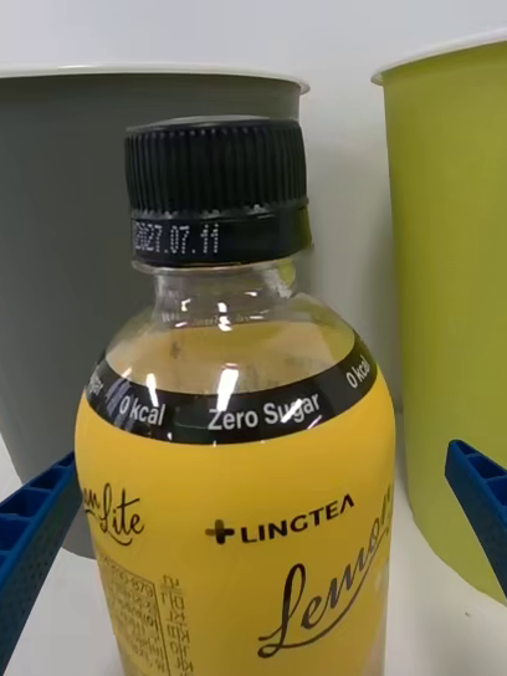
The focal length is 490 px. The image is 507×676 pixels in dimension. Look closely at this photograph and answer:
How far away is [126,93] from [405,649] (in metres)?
0.24

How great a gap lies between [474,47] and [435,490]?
0.19 meters

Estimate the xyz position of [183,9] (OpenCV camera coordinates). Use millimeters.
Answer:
(-46, -215, 308)

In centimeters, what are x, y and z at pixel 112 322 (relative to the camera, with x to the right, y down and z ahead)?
(-5.6, -0.6, 19.6)

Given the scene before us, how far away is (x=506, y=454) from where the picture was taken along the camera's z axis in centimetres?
19.2

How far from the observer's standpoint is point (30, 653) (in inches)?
8.63

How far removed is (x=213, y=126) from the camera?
0.312 feet

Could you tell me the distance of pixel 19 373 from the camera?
212 millimetres

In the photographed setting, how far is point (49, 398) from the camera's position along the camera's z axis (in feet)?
0.70

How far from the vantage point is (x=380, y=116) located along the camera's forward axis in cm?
31.2

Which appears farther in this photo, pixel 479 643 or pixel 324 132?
pixel 324 132

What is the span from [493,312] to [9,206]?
0.577 feet

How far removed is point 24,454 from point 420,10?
1.091ft

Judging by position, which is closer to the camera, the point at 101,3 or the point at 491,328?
the point at 491,328

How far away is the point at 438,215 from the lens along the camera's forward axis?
0.18 metres

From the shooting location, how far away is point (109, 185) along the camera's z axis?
0.17 metres
